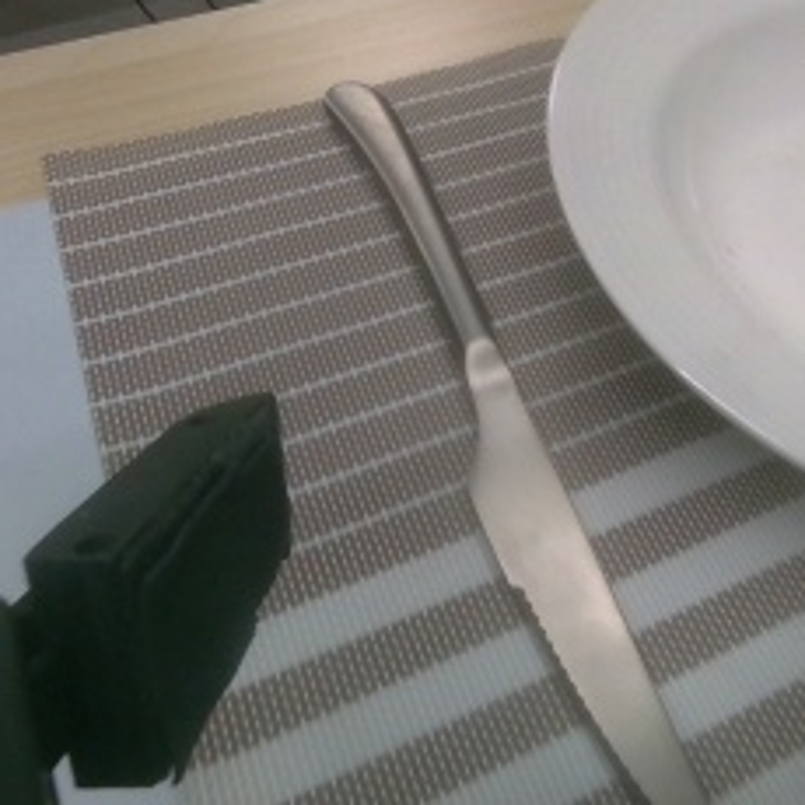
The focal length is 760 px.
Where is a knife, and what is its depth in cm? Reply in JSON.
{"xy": [537, 533], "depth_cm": 16.9}
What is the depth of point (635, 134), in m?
0.197
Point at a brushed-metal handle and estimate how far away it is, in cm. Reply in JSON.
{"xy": [362, 110], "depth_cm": 22.7}
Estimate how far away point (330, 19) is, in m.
0.280
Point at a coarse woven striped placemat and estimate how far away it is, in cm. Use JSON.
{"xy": [243, 271], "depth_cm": 20.2}
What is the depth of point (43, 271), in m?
0.196
